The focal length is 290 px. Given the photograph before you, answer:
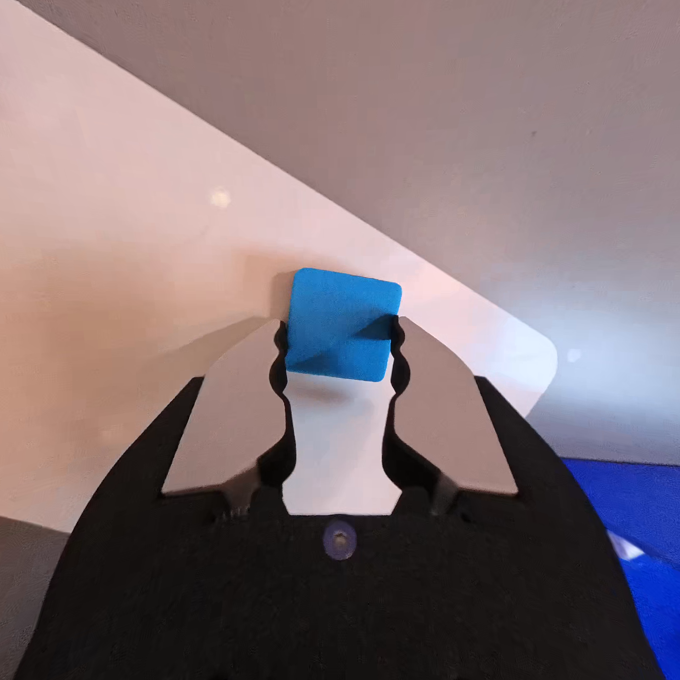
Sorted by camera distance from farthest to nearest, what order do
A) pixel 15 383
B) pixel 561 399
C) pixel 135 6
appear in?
pixel 561 399 > pixel 15 383 > pixel 135 6

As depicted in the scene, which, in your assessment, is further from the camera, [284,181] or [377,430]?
[377,430]

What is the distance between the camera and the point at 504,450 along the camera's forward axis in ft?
0.226

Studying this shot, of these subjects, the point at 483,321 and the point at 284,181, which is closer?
the point at 284,181

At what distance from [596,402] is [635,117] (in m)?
0.163

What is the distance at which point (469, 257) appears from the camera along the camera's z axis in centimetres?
15.4

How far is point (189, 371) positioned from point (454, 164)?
0.171 meters

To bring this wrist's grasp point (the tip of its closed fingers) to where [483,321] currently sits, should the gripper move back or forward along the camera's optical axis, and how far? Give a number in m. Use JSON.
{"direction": "forward", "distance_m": 0.020}

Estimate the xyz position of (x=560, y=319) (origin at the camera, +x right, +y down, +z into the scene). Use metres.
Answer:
(0.132, -0.012, 0.170)

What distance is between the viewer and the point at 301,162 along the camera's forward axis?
133 mm

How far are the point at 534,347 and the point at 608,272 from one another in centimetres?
5.9

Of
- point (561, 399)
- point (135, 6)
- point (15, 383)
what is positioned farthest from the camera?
point (561, 399)

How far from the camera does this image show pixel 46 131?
11.7cm

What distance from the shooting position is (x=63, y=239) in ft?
0.419

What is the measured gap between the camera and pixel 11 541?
0.533ft

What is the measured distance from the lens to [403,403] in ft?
0.268

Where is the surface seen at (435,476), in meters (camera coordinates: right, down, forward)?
(0.021, 0.031, 0.064)

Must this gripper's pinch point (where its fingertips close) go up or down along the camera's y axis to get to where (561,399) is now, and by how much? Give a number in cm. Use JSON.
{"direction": "down", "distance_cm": 4.7}

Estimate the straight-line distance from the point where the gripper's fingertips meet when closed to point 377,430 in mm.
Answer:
73

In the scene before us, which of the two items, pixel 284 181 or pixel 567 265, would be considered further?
pixel 567 265

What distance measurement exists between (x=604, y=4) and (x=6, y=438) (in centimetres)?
35.9

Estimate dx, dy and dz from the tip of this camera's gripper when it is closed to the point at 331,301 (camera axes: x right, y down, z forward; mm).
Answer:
(-4, -9, -16)

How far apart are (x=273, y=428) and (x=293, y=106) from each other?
0.137 meters

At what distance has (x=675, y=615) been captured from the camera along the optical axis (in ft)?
0.849

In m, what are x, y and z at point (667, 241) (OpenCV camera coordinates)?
(0.191, -0.058, 0.166)

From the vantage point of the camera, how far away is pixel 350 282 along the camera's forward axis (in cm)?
12.7

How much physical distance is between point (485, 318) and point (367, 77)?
0.132 meters
